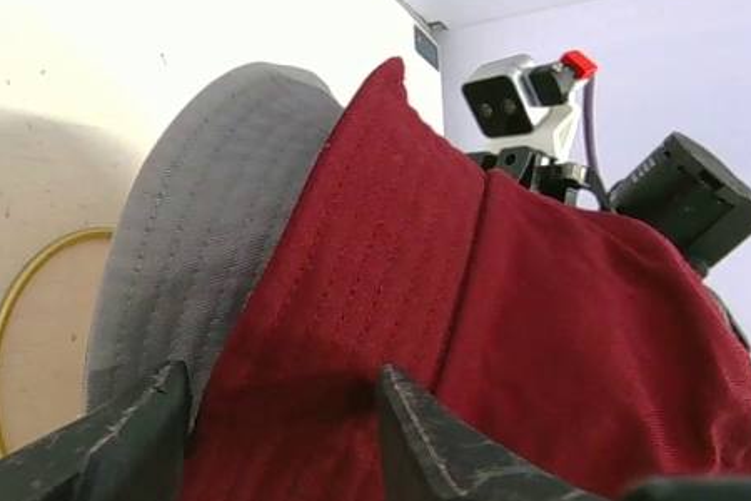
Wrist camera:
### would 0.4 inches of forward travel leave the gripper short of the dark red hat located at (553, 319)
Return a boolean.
true

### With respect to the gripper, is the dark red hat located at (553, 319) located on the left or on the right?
right

